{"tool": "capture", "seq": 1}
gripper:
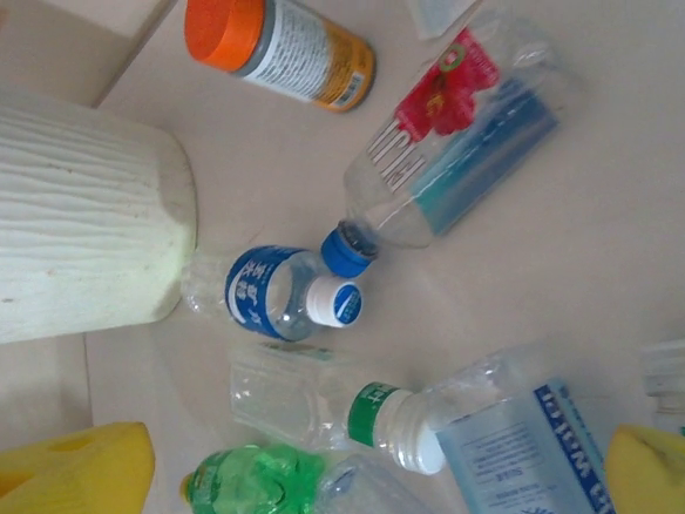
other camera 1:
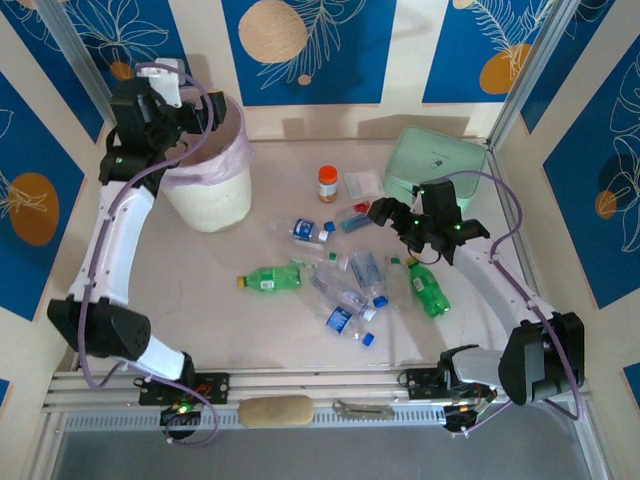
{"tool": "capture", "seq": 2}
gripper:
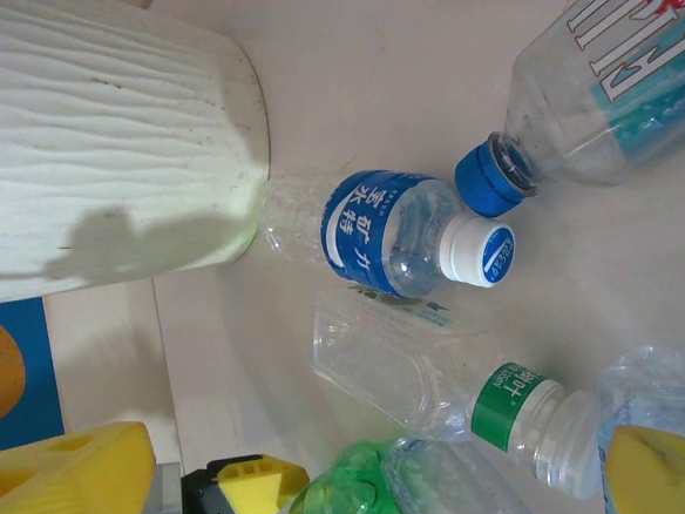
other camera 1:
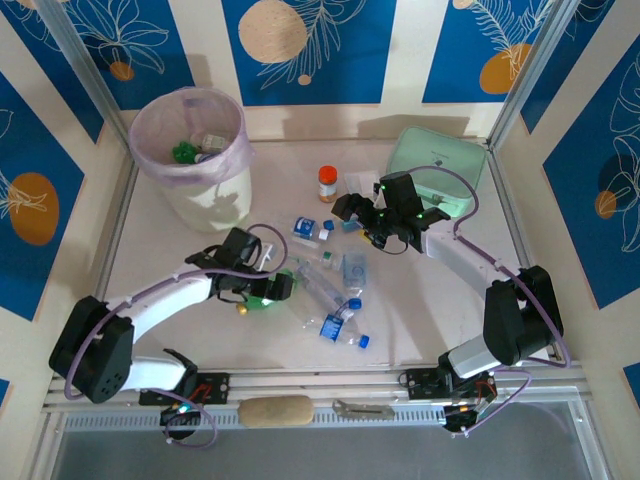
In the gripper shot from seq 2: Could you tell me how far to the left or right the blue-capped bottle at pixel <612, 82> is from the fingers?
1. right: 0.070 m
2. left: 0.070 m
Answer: 1
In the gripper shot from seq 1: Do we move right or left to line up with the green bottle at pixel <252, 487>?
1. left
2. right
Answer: 1
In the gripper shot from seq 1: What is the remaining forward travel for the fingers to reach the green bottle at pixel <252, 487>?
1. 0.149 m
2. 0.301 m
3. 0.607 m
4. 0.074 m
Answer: 1
